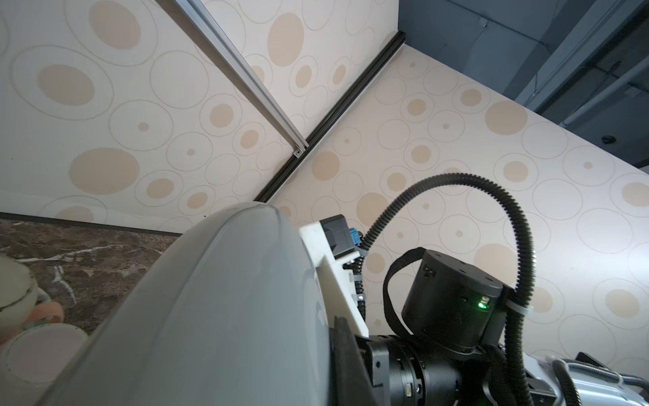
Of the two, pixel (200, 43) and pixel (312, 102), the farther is pixel (312, 102).
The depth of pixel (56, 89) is 33.3 centimeters.
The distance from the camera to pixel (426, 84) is 75.8 centimeters.
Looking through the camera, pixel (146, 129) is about 44.9 centimeters away.
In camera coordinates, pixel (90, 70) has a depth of 34.5 centimeters.
